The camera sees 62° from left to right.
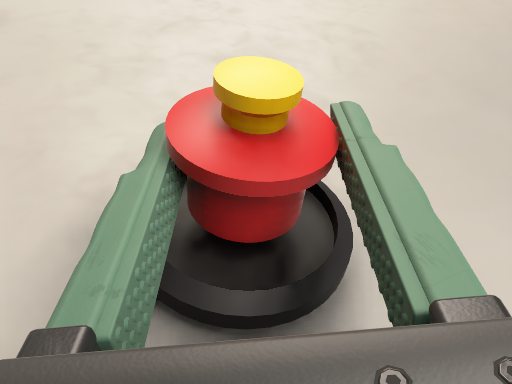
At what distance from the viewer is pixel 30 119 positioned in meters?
0.230

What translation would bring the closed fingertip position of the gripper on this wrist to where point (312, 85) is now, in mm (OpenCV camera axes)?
(38, -49, 127)

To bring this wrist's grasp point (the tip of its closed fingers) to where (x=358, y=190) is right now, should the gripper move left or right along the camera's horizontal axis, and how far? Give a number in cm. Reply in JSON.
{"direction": "right", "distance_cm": 2.8}

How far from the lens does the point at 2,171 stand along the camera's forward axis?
198 mm

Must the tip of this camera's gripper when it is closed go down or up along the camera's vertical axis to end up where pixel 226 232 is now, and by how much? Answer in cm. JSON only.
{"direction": "down", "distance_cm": 3.7}

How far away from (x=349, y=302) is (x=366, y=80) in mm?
194

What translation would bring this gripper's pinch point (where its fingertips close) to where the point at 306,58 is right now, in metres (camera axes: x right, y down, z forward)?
(0.038, -0.078, 0.159)

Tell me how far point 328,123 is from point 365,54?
222mm

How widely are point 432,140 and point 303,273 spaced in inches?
5.71

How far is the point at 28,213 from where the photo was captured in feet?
0.591

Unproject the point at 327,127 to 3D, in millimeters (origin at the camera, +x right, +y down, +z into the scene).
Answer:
(24, -22, 145)

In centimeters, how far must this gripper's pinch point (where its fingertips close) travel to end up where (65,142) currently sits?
11.1

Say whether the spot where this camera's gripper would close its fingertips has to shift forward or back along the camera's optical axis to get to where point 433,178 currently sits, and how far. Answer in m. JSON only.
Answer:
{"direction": "forward", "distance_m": 0.061}

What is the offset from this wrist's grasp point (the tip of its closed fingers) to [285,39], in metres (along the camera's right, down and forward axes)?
(0.023, -0.101, 0.182)

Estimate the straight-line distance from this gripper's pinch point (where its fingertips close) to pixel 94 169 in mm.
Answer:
88

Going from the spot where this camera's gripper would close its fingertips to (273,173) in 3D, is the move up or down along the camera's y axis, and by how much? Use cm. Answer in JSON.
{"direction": "down", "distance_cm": 1.8}

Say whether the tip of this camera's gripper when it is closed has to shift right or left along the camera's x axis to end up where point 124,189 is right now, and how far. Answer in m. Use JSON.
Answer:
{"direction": "left", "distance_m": 0.039}

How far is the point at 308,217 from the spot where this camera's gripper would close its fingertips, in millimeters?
43

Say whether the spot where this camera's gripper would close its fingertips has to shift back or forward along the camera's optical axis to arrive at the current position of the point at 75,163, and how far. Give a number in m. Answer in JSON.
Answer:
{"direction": "forward", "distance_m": 0.041}

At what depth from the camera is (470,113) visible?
11.29 inches
